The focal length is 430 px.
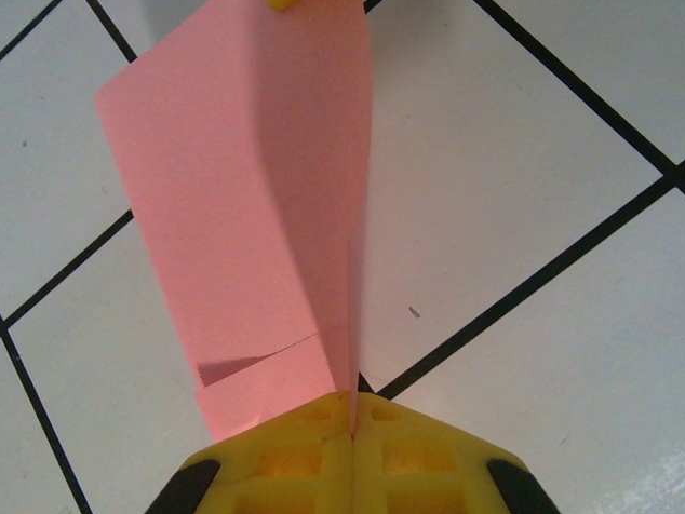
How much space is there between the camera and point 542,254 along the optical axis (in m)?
0.115

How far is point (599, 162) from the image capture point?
11.5 centimetres

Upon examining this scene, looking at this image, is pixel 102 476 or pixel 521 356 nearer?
pixel 521 356

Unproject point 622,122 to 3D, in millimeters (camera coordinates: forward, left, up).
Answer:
(115, -76, 36)

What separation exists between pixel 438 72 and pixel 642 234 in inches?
2.87

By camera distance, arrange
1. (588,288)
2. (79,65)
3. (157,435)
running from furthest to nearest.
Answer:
(79,65) → (157,435) → (588,288)

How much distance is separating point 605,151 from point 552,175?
0.58 inches

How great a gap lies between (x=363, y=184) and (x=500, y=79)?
0.051m

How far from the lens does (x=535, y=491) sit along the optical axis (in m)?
0.057

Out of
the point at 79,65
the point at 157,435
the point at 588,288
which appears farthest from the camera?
the point at 79,65

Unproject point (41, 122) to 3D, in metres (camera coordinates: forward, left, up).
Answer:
(0.167, 0.119, 0.053)

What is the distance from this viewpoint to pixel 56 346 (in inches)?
5.92

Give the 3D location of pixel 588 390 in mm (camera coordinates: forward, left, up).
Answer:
(108, -63, -34)

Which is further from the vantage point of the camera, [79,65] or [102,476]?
[79,65]

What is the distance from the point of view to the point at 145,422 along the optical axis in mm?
137

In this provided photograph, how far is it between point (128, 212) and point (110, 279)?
0.024 meters

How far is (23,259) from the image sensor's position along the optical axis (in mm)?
160

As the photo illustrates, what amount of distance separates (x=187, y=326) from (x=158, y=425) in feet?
0.120

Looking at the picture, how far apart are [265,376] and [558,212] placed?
9.1 centimetres

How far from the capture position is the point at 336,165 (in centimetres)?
11.8

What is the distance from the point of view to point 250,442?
7.0 cm

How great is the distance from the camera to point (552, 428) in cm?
10.9

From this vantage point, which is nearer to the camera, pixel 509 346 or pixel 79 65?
pixel 509 346
